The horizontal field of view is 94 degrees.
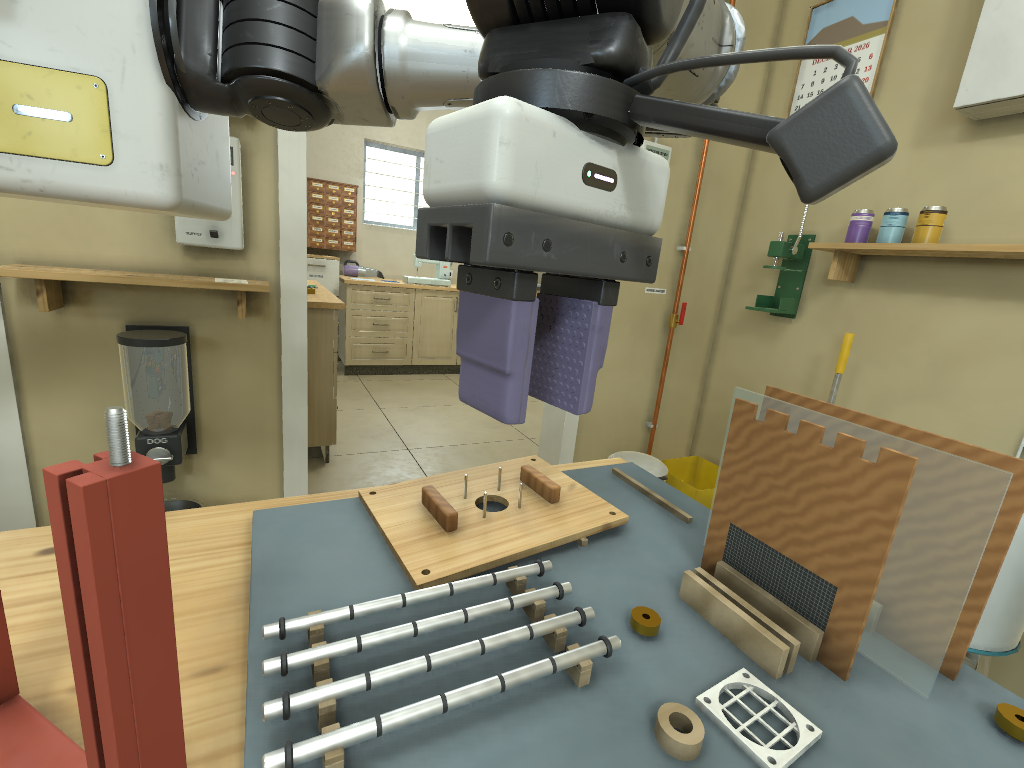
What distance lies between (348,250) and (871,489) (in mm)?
4605

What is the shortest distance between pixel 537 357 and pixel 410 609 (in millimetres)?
278

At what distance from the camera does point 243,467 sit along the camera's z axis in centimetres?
148.3

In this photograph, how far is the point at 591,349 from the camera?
21.1cm

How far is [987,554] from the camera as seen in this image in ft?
1.19

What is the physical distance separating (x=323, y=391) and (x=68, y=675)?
7.201 ft

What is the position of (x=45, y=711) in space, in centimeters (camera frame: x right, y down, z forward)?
(-29.0, 20.4, 29.5)

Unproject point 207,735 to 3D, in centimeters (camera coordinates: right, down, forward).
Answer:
(-18.7, 21.6, 29.1)

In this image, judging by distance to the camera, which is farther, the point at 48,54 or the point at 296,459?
the point at 296,459

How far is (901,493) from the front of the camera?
331 millimetres

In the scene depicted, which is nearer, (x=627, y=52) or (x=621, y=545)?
(x=627, y=52)

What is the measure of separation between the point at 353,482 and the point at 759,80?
2.56 meters

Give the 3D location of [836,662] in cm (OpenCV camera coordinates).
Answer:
(25.7, 22.1, 37.6)

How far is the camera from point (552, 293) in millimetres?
228

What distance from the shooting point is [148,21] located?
39.9 cm

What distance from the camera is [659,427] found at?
7.496ft

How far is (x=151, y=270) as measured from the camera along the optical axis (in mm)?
1252

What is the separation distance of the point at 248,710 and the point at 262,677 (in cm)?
2.4

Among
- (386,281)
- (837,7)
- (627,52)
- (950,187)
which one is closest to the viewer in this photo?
(627,52)

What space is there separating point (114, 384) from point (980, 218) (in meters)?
2.54

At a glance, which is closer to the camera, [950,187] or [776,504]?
[776,504]

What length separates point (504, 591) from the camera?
0.43m

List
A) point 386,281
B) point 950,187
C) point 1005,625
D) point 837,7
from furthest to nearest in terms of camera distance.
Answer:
point 386,281 > point 837,7 > point 950,187 > point 1005,625
